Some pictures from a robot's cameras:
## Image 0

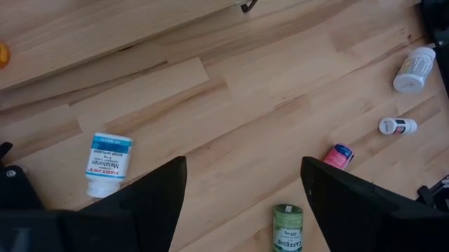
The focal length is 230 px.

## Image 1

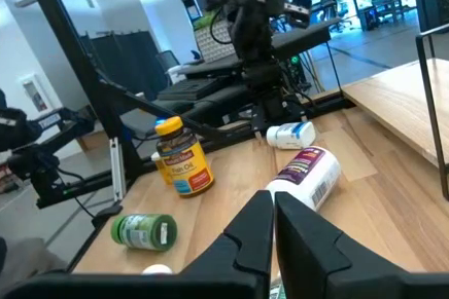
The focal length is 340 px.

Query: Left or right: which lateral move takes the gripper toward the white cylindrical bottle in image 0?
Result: left
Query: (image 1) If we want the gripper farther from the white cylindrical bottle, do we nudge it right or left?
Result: left
